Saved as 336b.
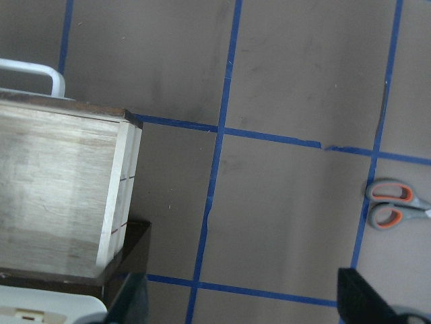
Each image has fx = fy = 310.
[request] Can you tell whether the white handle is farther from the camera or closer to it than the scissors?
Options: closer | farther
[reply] closer
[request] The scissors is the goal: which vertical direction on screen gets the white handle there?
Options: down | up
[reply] down
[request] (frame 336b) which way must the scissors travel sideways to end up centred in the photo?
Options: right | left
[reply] left
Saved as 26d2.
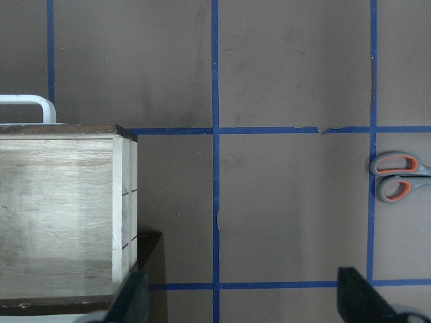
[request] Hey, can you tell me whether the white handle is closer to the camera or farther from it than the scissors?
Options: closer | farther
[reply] closer
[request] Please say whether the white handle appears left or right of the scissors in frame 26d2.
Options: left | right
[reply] left
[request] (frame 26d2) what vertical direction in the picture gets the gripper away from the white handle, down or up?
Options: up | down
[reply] down
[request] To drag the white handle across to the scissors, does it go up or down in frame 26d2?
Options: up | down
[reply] down
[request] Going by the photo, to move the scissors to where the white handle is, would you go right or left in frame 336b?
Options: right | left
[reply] left
